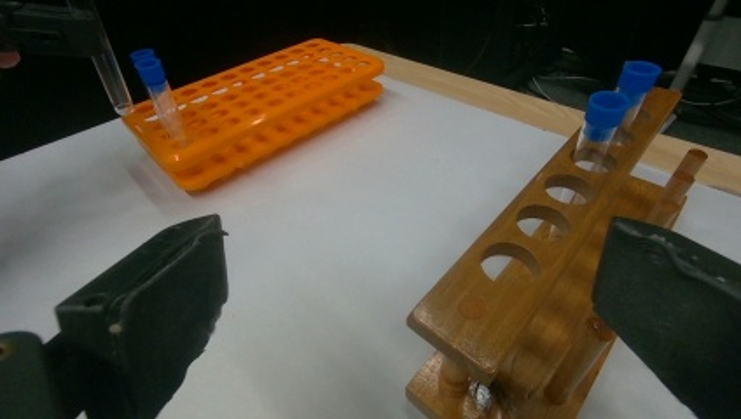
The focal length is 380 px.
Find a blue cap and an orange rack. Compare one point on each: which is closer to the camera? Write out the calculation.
Blue cap: at (642, 72), depth ≈ 19.4 cm
Orange rack: at (256, 107), depth ≈ 34.7 cm
Compare the depths: 19.4 < 34.7
Closer to the camera: blue cap
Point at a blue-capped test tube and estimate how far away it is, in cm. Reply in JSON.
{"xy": [147, 65], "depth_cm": 26.3}
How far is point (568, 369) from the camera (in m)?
0.159
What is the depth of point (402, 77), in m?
0.525
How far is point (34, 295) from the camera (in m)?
0.265
